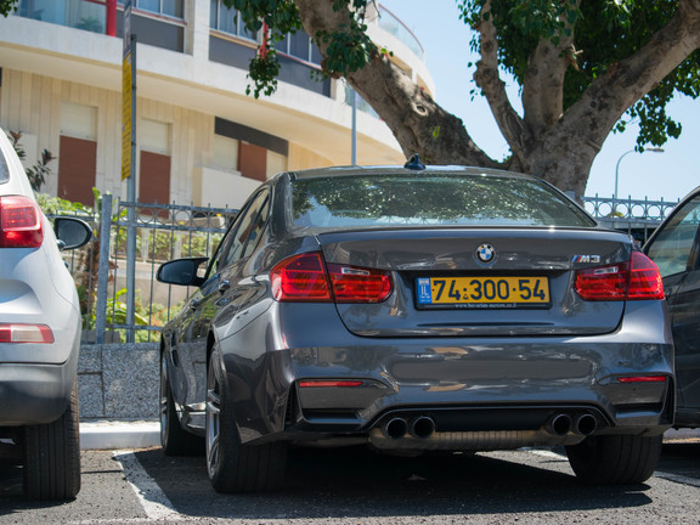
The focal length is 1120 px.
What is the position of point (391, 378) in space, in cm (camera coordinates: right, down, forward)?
(16, 46, 439)

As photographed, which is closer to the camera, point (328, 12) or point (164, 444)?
point (164, 444)

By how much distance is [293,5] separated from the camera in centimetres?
1369

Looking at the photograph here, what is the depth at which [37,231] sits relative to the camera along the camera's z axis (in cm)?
451

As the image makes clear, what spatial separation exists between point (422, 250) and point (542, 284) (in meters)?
0.53

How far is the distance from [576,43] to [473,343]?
1128cm

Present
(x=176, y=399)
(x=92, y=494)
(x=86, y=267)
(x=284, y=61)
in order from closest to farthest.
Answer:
(x=92, y=494) → (x=176, y=399) → (x=86, y=267) → (x=284, y=61)

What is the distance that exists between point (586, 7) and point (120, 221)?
23.1 ft

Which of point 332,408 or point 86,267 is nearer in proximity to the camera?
point 332,408

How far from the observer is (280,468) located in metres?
4.92

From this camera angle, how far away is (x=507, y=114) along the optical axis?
12314 mm

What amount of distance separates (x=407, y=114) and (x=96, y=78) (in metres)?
18.0

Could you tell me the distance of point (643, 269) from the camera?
15.6 ft

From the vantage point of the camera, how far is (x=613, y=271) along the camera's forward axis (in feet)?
15.4

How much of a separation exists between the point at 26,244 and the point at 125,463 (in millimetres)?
2771

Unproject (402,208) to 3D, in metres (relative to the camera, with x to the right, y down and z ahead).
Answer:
(0.24, -0.25, 5.07)

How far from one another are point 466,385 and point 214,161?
2922 cm

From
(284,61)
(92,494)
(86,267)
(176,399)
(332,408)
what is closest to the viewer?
(332,408)

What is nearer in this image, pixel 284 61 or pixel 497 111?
pixel 497 111

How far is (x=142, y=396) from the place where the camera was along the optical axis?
931 centimetres

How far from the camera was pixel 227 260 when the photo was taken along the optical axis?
615cm

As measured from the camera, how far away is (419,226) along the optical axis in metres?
4.66

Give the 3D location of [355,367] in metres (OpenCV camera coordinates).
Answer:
(0.02, 0.41, 4.38)
